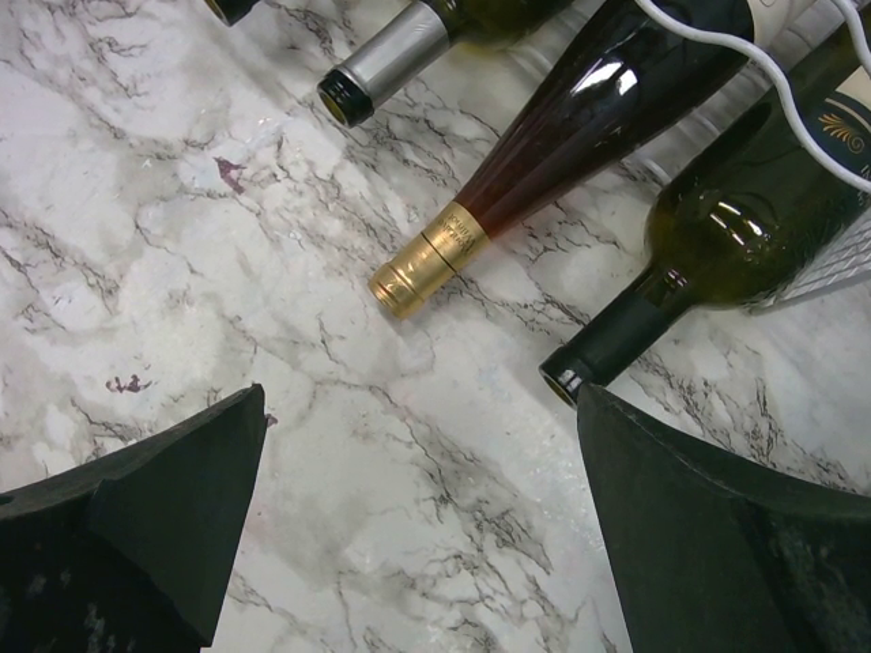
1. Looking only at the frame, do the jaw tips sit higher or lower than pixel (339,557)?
The jaw tips are higher in the frame.
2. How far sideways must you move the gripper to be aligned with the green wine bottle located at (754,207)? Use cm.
14.7 centimeters right, more or less.
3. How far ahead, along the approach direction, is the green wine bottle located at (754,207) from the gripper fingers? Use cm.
Around 11.2 centimeters forward.
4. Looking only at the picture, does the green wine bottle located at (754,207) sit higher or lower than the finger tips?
The green wine bottle located at (754,207) is higher in the picture.
